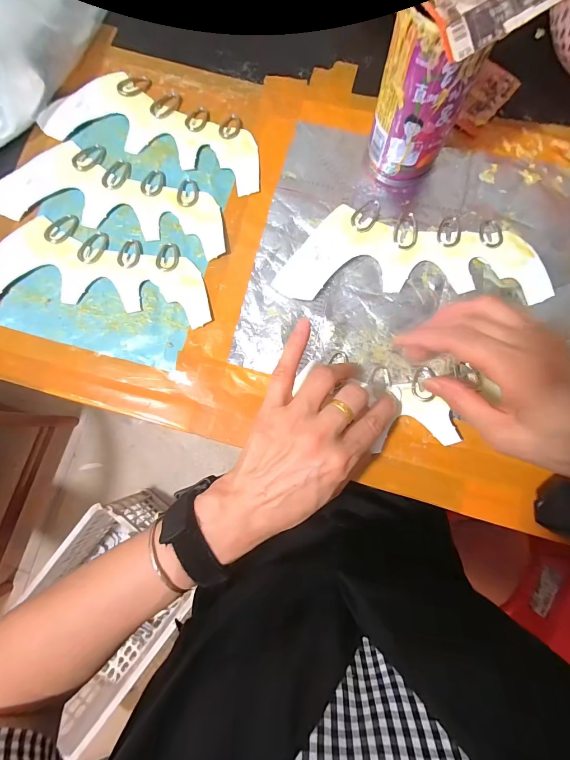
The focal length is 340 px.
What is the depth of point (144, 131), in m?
0.32
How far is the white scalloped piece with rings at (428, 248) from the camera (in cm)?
29.6
